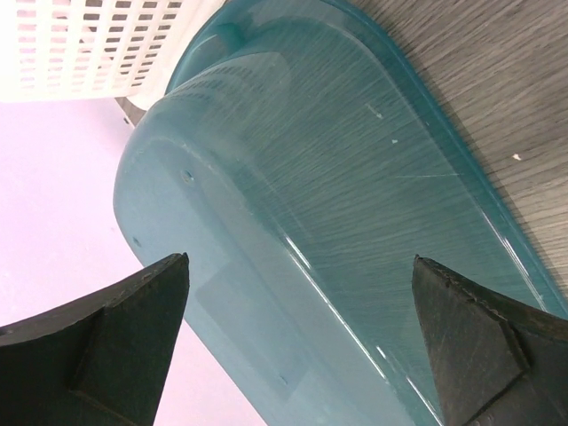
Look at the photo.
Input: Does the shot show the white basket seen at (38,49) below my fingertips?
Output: no
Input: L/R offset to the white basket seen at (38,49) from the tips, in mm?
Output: left: 141
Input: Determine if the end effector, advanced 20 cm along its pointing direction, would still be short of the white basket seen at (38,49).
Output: no
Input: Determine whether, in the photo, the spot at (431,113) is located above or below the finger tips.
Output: above
